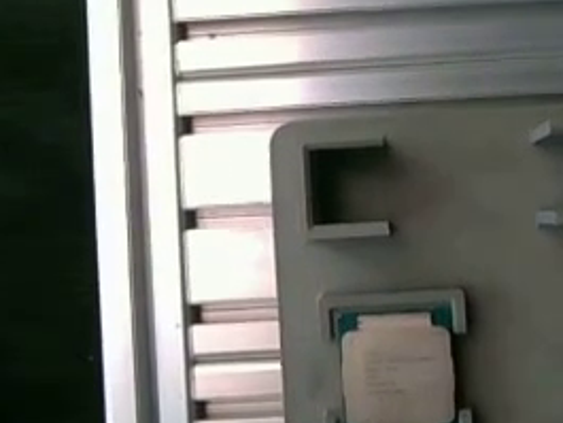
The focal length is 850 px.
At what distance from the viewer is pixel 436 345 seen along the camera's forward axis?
32.8 cm

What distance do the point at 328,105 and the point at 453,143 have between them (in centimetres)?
5.5

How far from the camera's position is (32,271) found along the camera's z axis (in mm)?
1244

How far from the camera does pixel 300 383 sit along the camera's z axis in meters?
0.35

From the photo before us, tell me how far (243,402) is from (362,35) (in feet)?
0.53

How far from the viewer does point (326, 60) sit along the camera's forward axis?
35.5cm

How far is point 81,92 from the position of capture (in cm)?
123.7

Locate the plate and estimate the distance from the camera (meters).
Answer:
[536,292], 0.338 meters

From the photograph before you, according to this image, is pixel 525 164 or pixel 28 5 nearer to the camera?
pixel 525 164

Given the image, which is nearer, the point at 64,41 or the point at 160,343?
the point at 160,343

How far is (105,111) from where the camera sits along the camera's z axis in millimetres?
365

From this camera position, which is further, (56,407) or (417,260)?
(56,407)

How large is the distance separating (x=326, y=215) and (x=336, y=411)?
0.08 m

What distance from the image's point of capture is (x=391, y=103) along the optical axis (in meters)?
0.35

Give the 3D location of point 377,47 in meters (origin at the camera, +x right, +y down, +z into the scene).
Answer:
(0.041, -0.069, 0.352)

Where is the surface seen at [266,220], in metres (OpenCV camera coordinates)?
(-0.006, 0.003, 0.358)

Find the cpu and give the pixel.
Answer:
(398,373)

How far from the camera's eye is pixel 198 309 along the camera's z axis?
36.5 cm

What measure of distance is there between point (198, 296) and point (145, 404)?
51 mm
